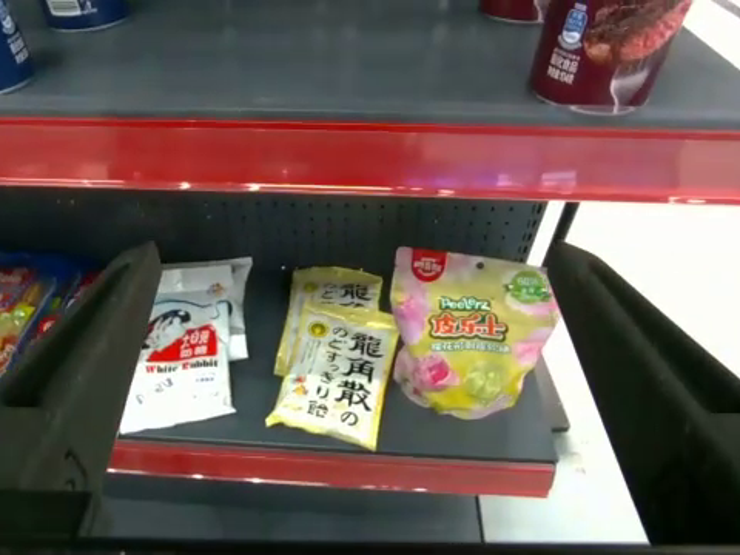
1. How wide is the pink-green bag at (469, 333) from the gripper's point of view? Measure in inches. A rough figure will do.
6
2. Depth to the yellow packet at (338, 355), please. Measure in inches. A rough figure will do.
26
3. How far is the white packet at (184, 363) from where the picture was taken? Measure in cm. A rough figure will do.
64
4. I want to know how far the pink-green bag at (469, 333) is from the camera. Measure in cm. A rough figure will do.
56
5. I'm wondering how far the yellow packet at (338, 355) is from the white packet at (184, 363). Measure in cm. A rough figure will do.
20
